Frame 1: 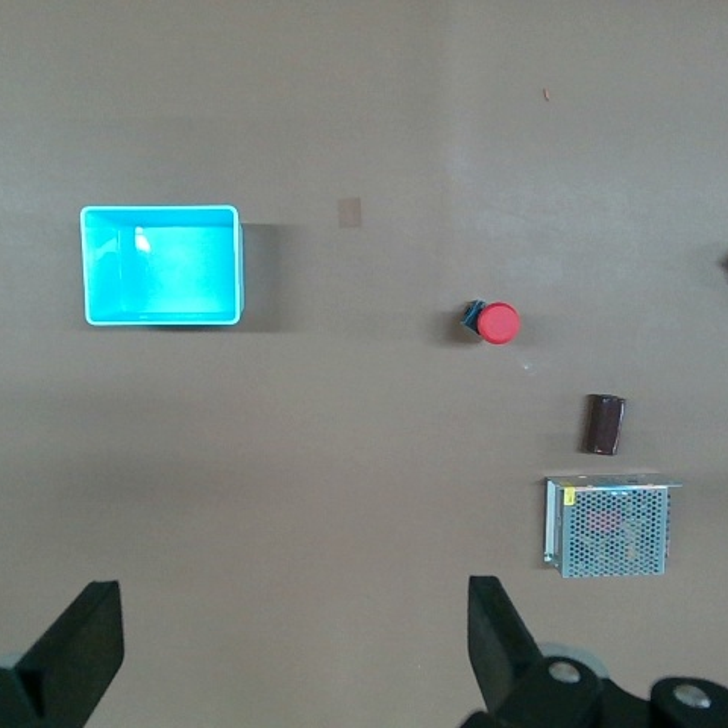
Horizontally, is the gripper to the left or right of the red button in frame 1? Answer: left
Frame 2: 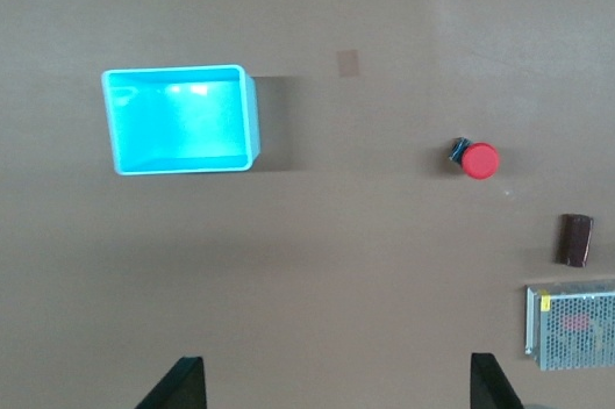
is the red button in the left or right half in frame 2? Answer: right
